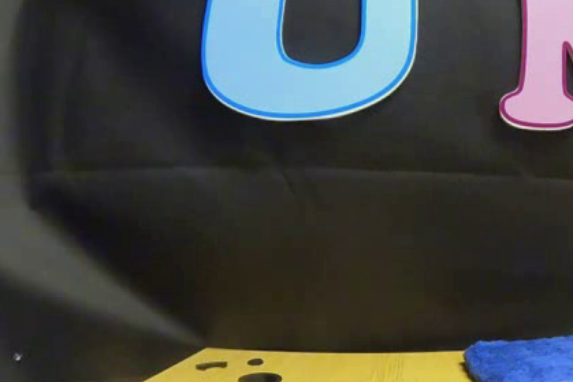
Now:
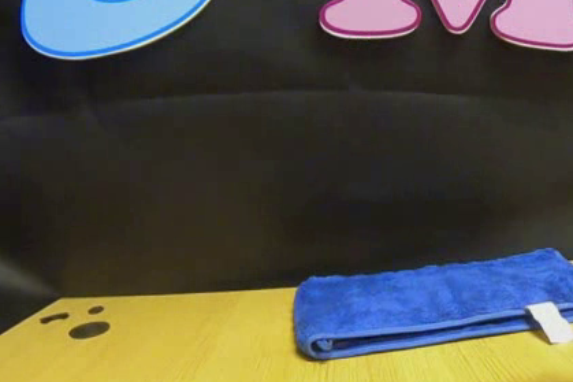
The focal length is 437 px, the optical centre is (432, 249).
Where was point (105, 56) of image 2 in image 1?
[301, 121]
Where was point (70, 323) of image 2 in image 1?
[234, 372]
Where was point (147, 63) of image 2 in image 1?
[340, 133]
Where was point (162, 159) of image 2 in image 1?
[346, 224]
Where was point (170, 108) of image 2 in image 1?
[359, 178]
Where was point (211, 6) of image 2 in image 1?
[404, 85]
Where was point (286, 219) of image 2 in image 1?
[458, 287]
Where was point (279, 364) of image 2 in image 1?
out of view
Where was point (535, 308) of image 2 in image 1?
out of view
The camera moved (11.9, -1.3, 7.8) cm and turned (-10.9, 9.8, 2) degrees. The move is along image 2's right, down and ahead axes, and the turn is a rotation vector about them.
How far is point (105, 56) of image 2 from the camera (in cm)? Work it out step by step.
In image 1: (301, 121)
Lens distortion: too large to triangulate
Estimated depth ≈ 36.4 cm
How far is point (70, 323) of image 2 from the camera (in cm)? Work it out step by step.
In image 1: (234, 372)
Lens distortion: too large to triangulate
Estimated depth ≈ 42.0 cm
